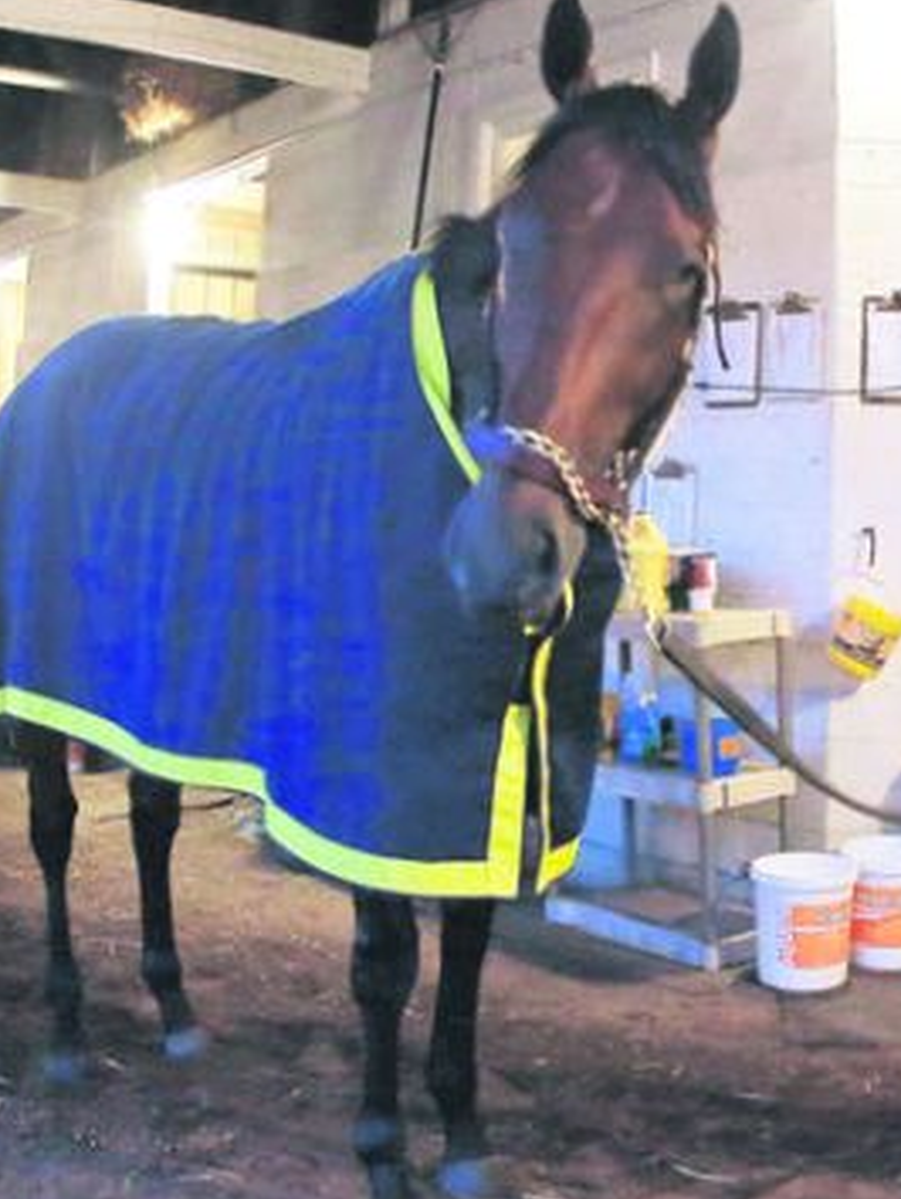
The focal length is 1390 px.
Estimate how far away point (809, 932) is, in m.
2.547
